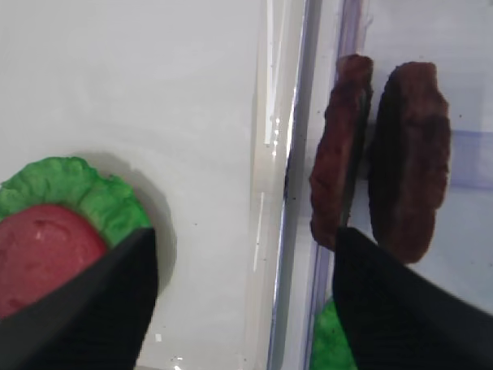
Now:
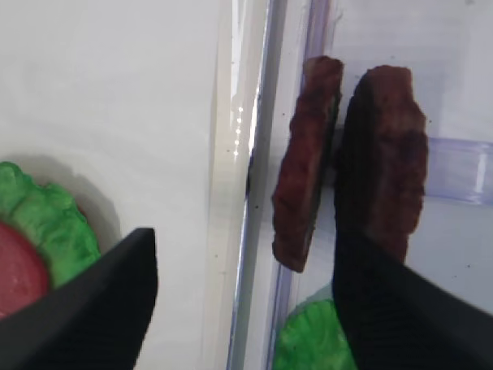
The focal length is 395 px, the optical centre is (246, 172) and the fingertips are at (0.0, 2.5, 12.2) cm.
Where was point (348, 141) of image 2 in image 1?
[380, 133]
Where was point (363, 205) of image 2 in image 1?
[393, 185]
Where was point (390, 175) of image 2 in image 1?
[416, 155]
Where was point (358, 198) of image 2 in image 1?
[389, 180]
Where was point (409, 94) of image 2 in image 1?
[433, 85]
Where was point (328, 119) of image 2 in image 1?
[359, 108]
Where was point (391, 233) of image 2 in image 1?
[419, 209]
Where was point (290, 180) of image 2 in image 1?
[325, 162]
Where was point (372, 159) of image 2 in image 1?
[400, 143]
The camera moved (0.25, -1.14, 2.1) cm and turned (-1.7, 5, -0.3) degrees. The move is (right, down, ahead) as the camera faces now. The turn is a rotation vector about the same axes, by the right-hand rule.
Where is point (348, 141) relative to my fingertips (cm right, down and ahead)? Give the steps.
Same point in image 1: (380, 133)
Lens distortion: small
With the camera's turn undone = (380, 133) rotated by (1.7, -5, 0.3) degrees = (343, 123)
Disparity in y = 123 - 141 = -18 px
Pixels from centre = 123 - 172 = -49 px
Depth = (focal length · move down - pixels from centre · move ahead) / disparity = (395 · (-1.14) - (-49) · 2.1) / (-18) = (-450.3 - (-102.9)) / (-18) = -347.4 / (-18) = 19.3 cm
Right of the camera = (x - centre x) · depth / focal length = (348 - 246) · 19.3 / 395 = 5.0 cm
Down from the camera = (y - centre y) · depth / focal length = (141 - 172) · 19.3 / 395 = -1.5 cm
From the fingertips = (right, down, depth) - fingertips = (5.0, -1.5, 19.3) - (0.0, 2.5, 12.2) = (5.0, -4.0, 7.1) cm
Is that point where the fingertips would close? no
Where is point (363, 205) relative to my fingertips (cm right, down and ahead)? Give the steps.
Same point in image 1: (393, 185)
Lens distortion: small
With the camera's turn undone = (393, 185) rotated by (1.7, -5, 0.3) degrees = (355, 174)
Disparity in y = 174 - 205 = -31 px
Pixels from centre = 174 - 172 = 2 px
Depth = (focal length · move down - pixels from centre · move ahead) / disparity = (395 · (-1.14) - 2 · 2.1) / (-31) = (-450.3 - 4.2) / (-31) = -454.5 / (-31) = 14.7 cm
Right of the camera = (x - centre x) · depth / focal length = (363 - 246) · 14.7 / 395 = 4.4 cm
Down from the camera = (y - centre y) · depth / focal length = (205 - 172) · 14.7 / 395 = 1.2 cm
From the fingertips = (right, down, depth) - fingertips = (4.4, 1.2, 14.7) - (0.0, 2.5, 12.2) = (4.4, -1.3, 2.5) cm
Is that point where the fingertips would close? no
